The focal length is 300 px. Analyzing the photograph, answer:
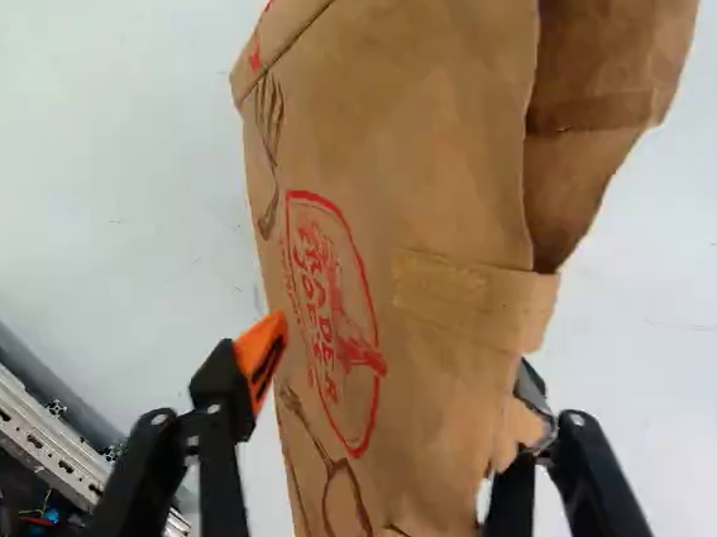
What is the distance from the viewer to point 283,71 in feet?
0.47

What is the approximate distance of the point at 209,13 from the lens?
310mm

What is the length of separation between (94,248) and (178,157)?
0.546 ft

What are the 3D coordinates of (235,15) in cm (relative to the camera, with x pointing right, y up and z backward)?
(-12.7, 26.2, -31.1)

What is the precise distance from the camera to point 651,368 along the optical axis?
451 millimetres

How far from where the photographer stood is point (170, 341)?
42.9 centimetres

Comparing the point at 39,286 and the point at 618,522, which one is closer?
the point at 618,522

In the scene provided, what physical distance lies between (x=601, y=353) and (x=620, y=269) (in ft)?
0.43

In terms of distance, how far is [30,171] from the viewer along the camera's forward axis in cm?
35.7

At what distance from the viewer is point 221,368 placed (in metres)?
0.14

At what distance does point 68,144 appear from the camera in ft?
1.15

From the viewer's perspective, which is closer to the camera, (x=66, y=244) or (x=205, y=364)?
(x=205, y=364)

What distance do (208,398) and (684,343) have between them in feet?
2.09

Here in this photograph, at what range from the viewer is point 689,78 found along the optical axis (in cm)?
32.0

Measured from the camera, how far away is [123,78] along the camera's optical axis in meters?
0.33

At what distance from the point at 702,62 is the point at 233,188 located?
556 mm

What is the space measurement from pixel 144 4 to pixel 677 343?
2.653 ft

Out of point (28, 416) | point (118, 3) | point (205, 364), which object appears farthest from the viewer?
point (28, 416)

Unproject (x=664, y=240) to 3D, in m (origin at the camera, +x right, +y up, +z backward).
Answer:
(0.403, 0.037, -0.385)

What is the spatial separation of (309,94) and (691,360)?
660 millimetres

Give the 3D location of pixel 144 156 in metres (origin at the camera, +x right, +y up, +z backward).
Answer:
(-0.250, 0.132, -0.355)

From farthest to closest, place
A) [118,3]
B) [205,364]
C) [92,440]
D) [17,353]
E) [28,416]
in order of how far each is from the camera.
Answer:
1. [92,440]
2. [17,353]
3. [28,416]
4. [118,3]
5. [205,364]
